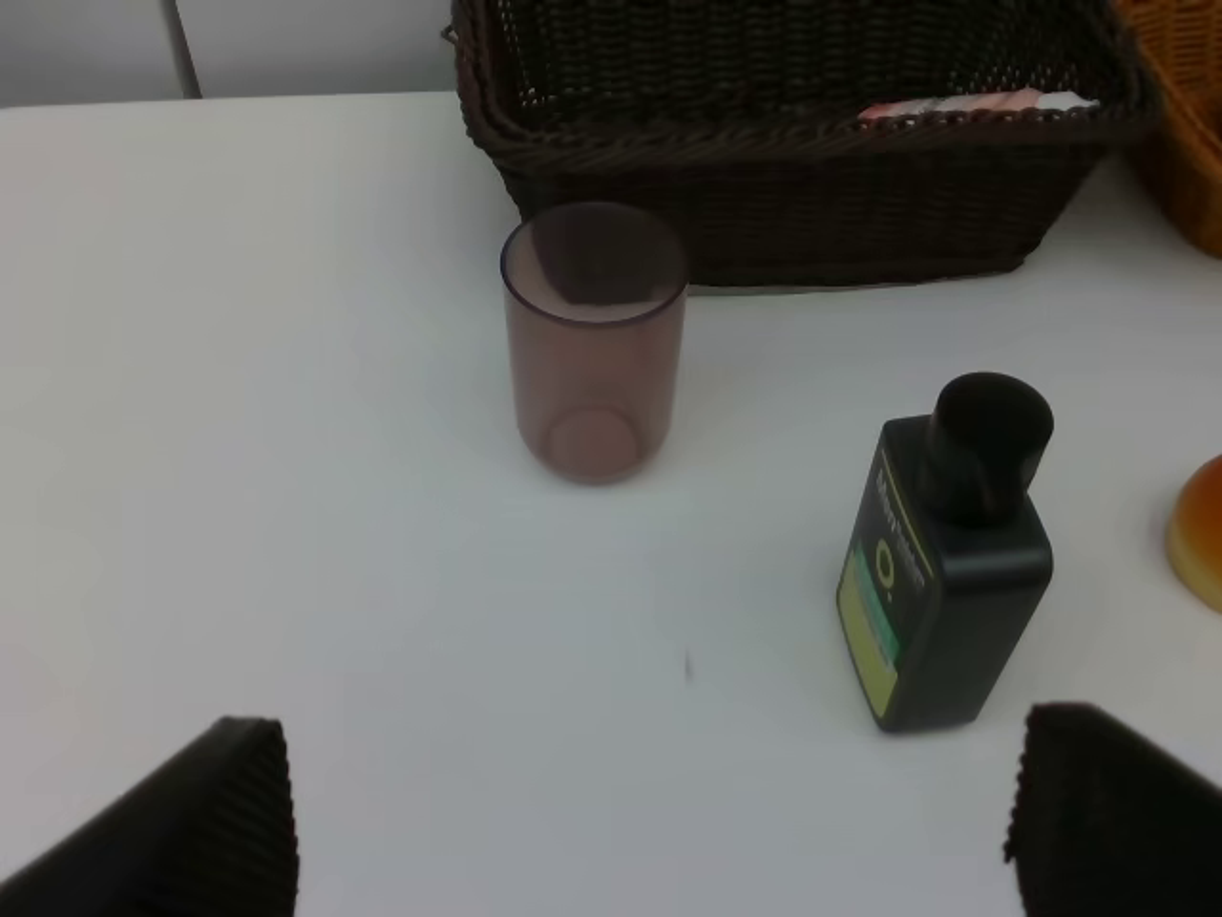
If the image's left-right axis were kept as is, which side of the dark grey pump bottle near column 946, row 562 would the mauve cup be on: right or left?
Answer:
left
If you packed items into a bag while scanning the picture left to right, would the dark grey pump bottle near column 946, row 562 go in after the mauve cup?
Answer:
yes
